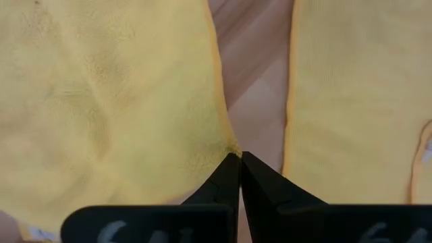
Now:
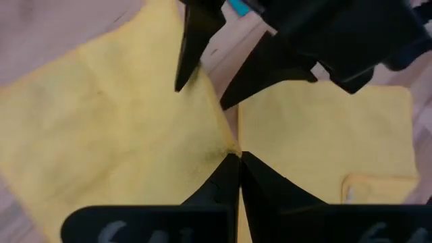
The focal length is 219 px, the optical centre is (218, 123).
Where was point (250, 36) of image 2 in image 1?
out of view
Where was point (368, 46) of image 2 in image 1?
moved
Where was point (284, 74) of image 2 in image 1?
moved
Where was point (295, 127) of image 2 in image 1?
[367, 52]
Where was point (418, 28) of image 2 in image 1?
moved
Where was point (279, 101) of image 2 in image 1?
[347, 14]
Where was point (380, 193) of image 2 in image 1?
out of view
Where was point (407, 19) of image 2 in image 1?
moved
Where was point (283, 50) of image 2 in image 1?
out of view
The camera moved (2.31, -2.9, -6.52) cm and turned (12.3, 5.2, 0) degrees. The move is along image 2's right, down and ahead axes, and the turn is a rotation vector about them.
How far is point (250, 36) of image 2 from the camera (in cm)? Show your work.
Same point in image 1: out of view, so can't triangulate
Depth ~ 32.4 cm
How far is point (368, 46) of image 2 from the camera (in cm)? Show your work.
Same point in image 1: it moved, so can't triangulate
Depth ~ 8.6 cm
